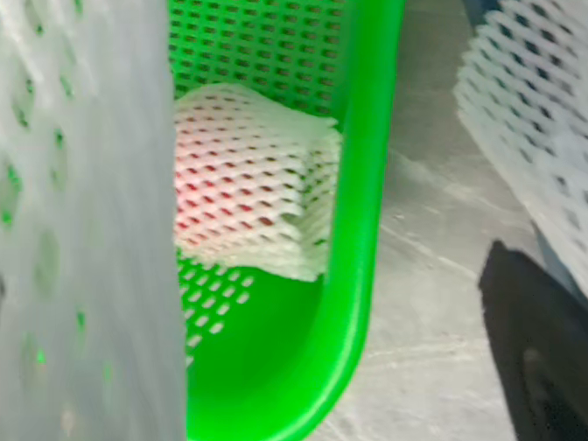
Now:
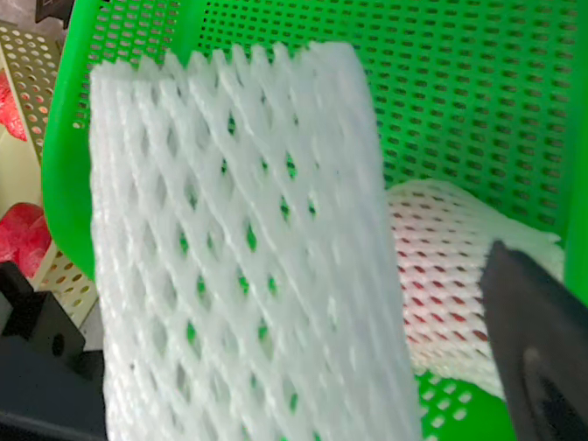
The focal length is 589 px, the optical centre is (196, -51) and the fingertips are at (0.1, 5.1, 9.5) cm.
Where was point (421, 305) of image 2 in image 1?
[211, 202]
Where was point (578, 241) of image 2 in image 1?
[354, 119]
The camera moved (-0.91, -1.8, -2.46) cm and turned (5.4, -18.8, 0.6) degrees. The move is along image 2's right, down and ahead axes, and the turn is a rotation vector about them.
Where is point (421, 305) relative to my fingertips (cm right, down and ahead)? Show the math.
Same point in image 1: (211, 202)
Lens distortion: small, but non-square pixels can throw off triangulation
Estimated depth: about 24.1 cm
Right of the camera: about 9.2 cm
Down from the camera: about 13.6 cm
Offset = (right, down, depth) - fingertips = (9.2, 13.6, 24.1) - (0.1, 5.1, 9.5) = (9.1, 8.5, 14.6) cm
Is that point where the fingertips would close? no
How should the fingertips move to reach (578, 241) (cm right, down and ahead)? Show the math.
Same point in image 1: (354, 119)
Lens distortion: small, but non-square pixels can throw off triangulation
Estimated depth: about 19.1 cm
Right of the camera: about 12.4 cm
Down from the camera: about 8.9 cm
Offset = (right, down, depth) - fingertips = (12.4, 8.9, 19.1) - (0.1, 5.1, 9.5) = (12.3, 3.8, 9.6) cm
Is that point where the fingertips would close? no
